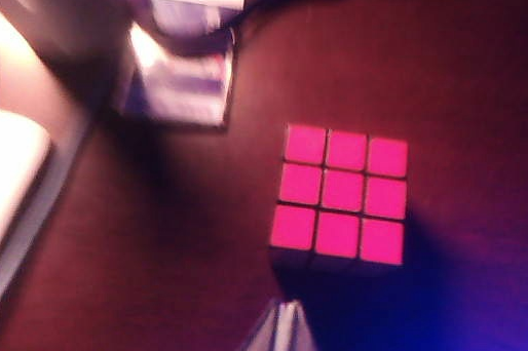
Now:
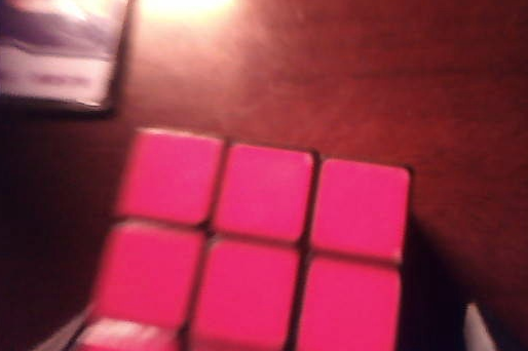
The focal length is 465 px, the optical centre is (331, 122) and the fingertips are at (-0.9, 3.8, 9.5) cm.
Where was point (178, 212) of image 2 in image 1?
[309, 160]
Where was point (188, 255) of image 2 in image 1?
[316, 176]
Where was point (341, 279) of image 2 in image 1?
[381, 184]
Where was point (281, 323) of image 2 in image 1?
[357, 199]
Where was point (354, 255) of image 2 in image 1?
[386, 176]
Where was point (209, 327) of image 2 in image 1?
[329, 204]
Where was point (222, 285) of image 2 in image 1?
[331, 185]
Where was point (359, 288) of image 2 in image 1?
[389, 188]
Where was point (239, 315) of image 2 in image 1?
[339, 196]
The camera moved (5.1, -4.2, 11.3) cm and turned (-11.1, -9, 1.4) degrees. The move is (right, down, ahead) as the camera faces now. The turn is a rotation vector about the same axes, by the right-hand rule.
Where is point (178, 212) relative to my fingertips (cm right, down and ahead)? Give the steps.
Same point in image 1: (309, 160)
Lens distortion: small
Corrected for the turn = (309, 160) rotated by (11.1, 9, -1.4) degrees = (382, 69)
Shift in x = 382 - 178 = 204 px
Pixels from centre = 382 - 331 = 51 px
Depth = (focal length * move right - pixels from centre * move ahead) / shift = (465 * 5.1 - 51 * 11.3) / 204 = (2371.5 - 576.3) / 204 = 1795.2 / 204 = 8.8 cm
Right of the camera = (x - centre x) * depth / focal length = (178 - 331) * 8.8 / 465 = -2.9 cm
Down from the camera = (y - centre y) * depth / focal length = (212 - 122) * 8.8 / 465 = 1.7 cm
From the fingertips = (right, down, depth) - fingertips = (-2.9, 1.7, 8.8) - (-0.9, 3.8, 9.5) = (-2.0, -2.1, -0.7) cm
Between the fingers? no
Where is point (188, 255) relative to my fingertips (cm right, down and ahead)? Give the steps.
Same point in image 1: (316, 176)
Lens distortion: small
Corrected for the turn = (316, 176) rotated by (11.1, 9, -1.4) degrees = (390, 85)
Shift in x = 390 - 188 = 202 px
Pixels from centre = 390 - 331 = 59 px
Depth = (focal length * move right - pixels from centre * move ahead) / shift = (465 * 5.1 - 59 * 11.3) / 202 = (2371.5 - 666.7) / 202 = 1704.8 / 202 = 8.4 cm
Right of the camera = (x - centre x) * depth / focal length = (188 - 331) * 8.4 / 465 = -2.6 cm
Down from the camera = (y - centre y) * depth / focal length = (255 - 122) * 8.4 / 465 = 2.4 cm
From the fingertips = (right, down, depth) - fingertips = (-2.6, 2.4, 8.4) - (-0.9, 3.8, 9.5) = (-1.7, -1.4, -1.1) cm
Between the fingers? maybe
